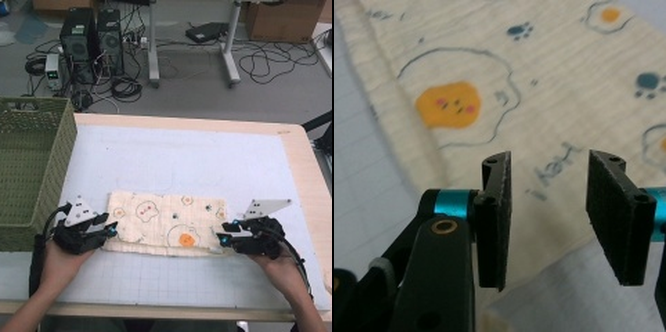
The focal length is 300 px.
**Is the cream printed cloth seen at (558, 97) more remote from the camera than the surface at (638, 209)?**
Yes

**Next, the distance between the surface at (622, 288) and the surface at (404, 65). No need to be exact.**
18 cm

**Along the viewing direction, how far away is the surface at (404, 65)? No need to be exact.**
19 cm

**How far is the surface at (622, 288) beyond the surface at (623, 198) as seen from the camera? No need to be exact.**
4 cm

**what depth is the surface at (397, 27) at
No need to be exact.**
22 cm

**What's the z-distance of the surface at (576, 225) from the camera? No need to be exact.**
13 cm

